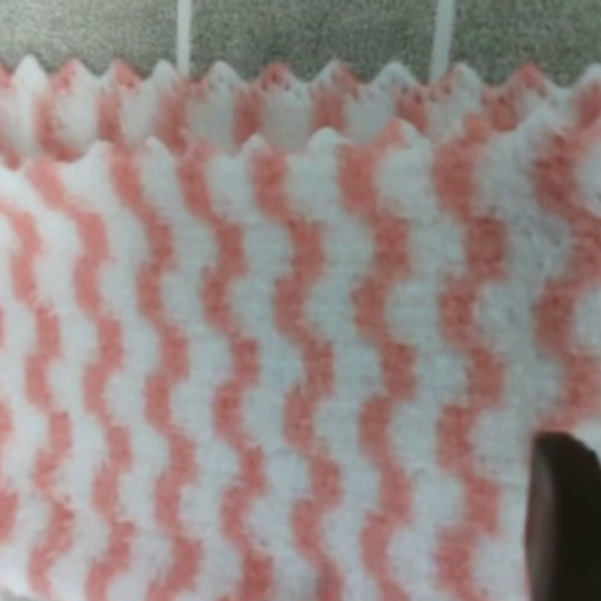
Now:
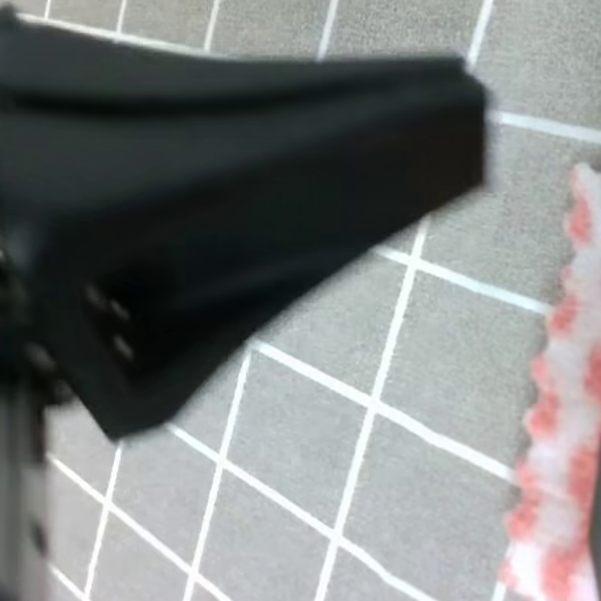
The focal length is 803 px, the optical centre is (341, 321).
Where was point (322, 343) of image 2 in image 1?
out of view
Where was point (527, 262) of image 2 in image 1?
out of view
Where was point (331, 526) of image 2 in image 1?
out of view
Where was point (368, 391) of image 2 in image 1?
out of view
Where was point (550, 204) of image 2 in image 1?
out of view
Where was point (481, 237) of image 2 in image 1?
out of view
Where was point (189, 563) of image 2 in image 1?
out of view
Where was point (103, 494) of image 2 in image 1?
out of view
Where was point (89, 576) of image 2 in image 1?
out of view
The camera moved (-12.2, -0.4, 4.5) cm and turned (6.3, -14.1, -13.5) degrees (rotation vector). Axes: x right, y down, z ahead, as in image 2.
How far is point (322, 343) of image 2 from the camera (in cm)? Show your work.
In image 1: out of view, so can't triangulate
Depth by eye ~ 22.2 cm
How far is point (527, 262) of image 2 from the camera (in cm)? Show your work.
In image 1: out of view, so can't triangulate
Depth by eye ~ 18.3 cm
